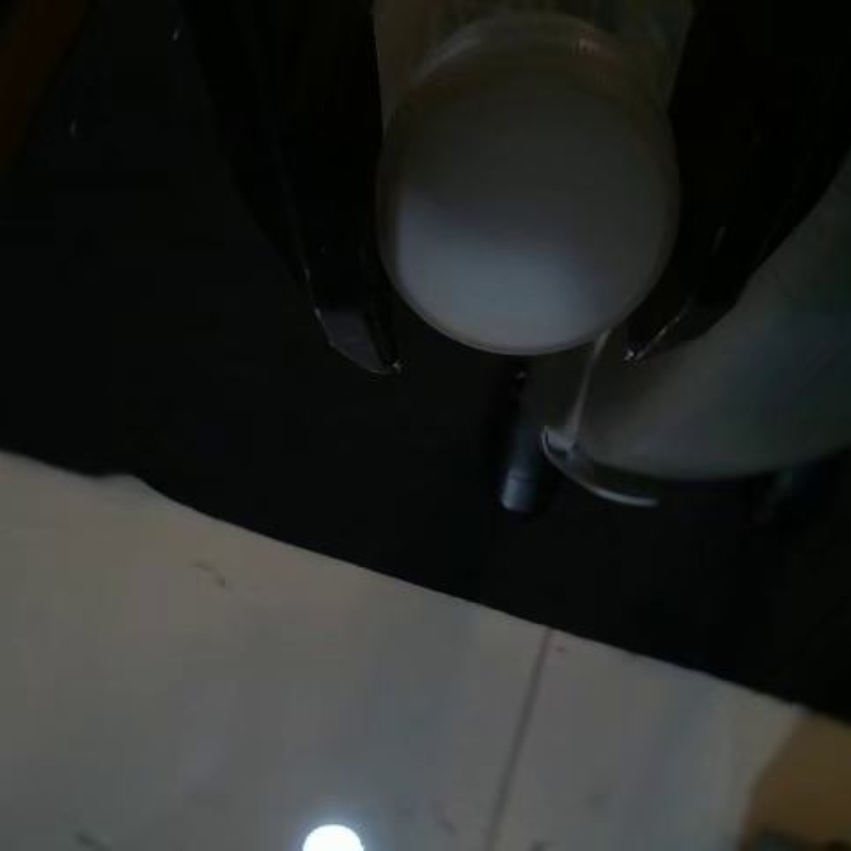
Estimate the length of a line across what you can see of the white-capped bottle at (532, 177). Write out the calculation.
Actual size ≈ 3.3 cm
Endpoints: (378, 177), (676, 177)
Size in the image = 676 - 378 = 298 px
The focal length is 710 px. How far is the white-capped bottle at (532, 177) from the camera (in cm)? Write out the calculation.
Depth = focal length · actual size / size in the image = 710 · 3.3 / 298 = 7.9 cm
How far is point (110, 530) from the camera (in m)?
0.54
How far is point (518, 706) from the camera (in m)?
0.57
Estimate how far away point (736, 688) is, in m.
0.62
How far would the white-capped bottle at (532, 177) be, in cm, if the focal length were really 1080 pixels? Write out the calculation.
Depth = focal length · actual size / size in the image = 1080 · 3.3 / 298 = 12.0 cm
